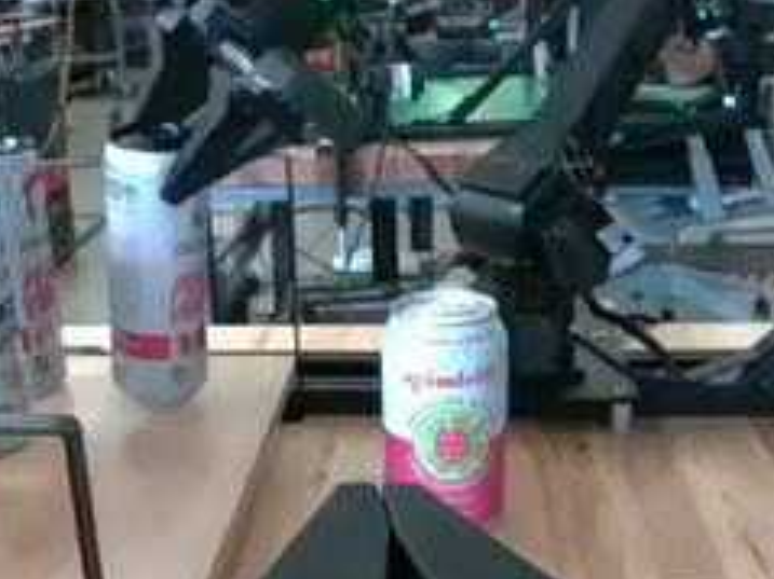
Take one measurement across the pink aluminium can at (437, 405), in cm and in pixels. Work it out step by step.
True span ~ 6.3 cm
Endpoints: (383, 405), (506, 405)
Apparent span = 506 - 383 = 123 px
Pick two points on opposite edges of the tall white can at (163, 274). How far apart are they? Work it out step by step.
True span ~ 5.4 cm
Endpoints: (111, 274), (205, 274)
Apparent span = 205 - 111 = 94 px
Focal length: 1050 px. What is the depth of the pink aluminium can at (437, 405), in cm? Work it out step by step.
Distance from the camera = focal length * true span / apparent span = 1050 * 6.3 / 123 = 53.8 cm
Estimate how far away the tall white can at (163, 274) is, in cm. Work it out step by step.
Distance from the camera = focal length * true span / apparent span = 1050 * 5.4 / 94 = 60.3 cm
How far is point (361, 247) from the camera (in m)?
2.041
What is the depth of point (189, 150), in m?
0.550
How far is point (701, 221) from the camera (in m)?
2.577
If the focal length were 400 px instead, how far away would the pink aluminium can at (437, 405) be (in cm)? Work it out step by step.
Distance from the camera = focal length * true span / apparent span = 400 * 6.3 / 123 = 20.5 cm
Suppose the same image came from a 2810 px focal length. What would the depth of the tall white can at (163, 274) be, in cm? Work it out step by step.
Distance from the camera = focal length * true span / apparent span = 2810 * 5.4 / 94 = 161.4 cm
